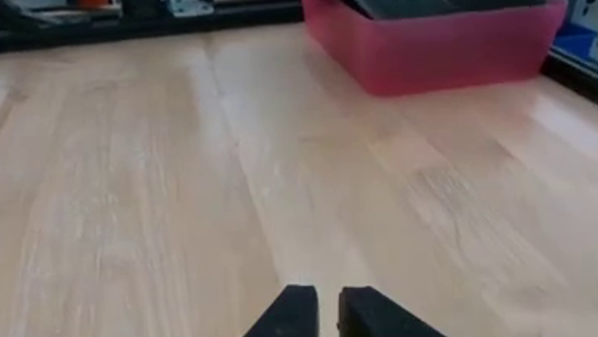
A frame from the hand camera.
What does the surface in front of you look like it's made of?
Light-coloured wood
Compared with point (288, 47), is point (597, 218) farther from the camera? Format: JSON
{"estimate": false}
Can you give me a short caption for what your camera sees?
Gripper over a mostly empty tabletop
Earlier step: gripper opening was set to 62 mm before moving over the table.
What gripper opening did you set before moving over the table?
I set the gripper opening to 62 mm.
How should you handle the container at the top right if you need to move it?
Grip it firmly by a side wall and keep it level so the dark item inside doesn't slide out.
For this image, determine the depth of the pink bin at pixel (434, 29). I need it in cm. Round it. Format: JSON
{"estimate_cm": 45}
